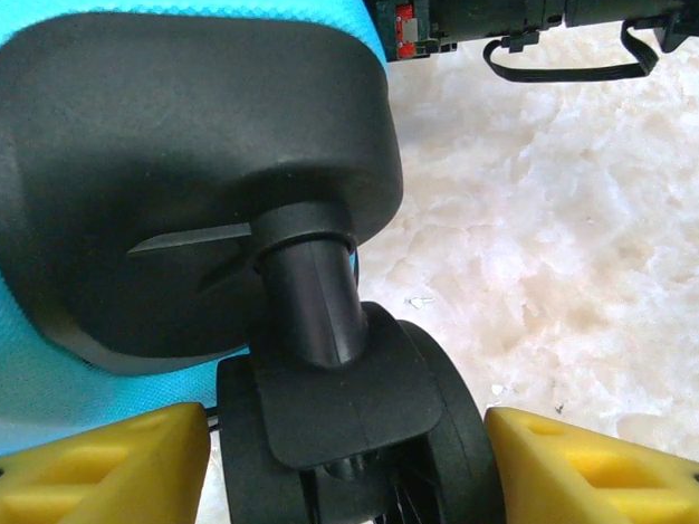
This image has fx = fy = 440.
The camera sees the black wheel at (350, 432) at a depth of 2.8 in.
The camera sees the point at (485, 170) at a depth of 12.9 in.
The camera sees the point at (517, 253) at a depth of 12.2 in.
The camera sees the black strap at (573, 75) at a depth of 9.4 in.
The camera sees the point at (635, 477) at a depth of 2.7 in.
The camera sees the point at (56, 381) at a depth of 3.5 in.
